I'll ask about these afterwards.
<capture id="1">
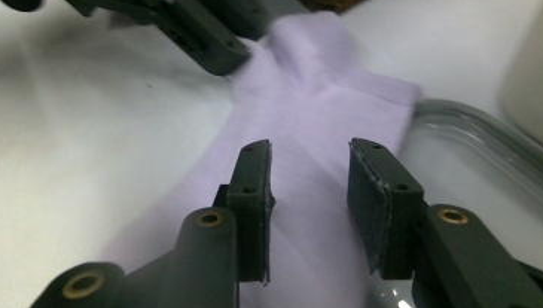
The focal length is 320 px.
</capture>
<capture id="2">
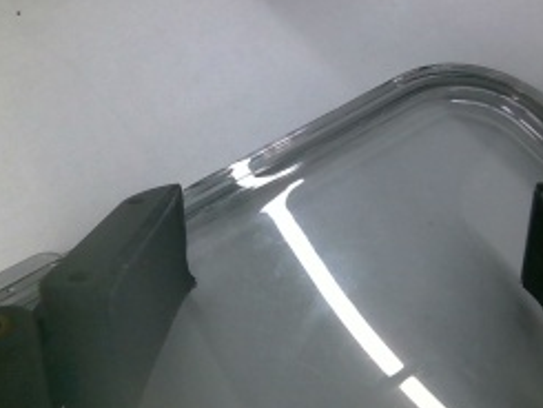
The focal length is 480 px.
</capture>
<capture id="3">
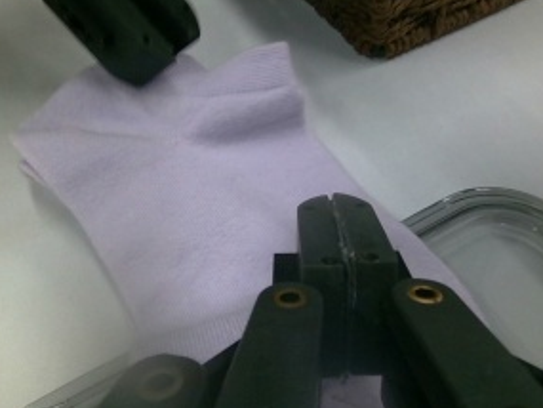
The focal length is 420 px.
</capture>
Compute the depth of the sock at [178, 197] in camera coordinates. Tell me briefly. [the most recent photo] I'd say 12.3cm.
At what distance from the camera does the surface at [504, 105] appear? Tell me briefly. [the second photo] I'd say 12.5cm.
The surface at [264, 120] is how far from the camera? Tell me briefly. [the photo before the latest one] That's 13.2cm.
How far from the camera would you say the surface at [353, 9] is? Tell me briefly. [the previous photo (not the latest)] It's 15.0cm away.
